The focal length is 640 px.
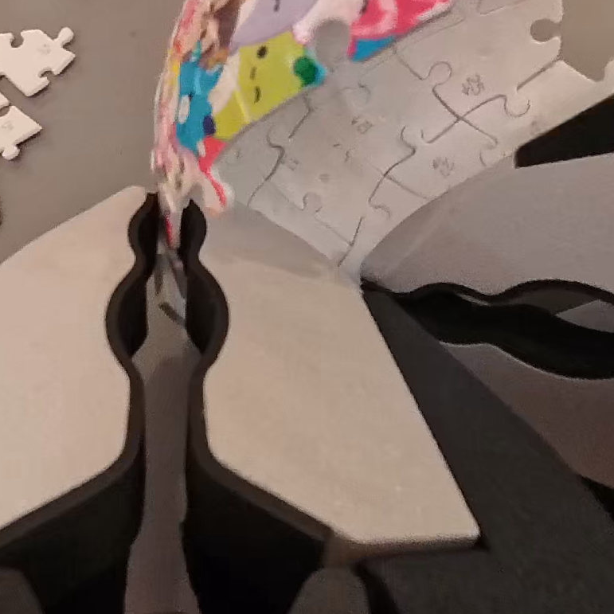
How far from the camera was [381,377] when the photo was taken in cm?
8.6

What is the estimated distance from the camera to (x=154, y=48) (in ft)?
0.71

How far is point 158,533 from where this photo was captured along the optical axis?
15.7 centimetres

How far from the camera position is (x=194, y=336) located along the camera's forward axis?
10.6cm

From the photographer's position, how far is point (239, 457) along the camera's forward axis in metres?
0.07
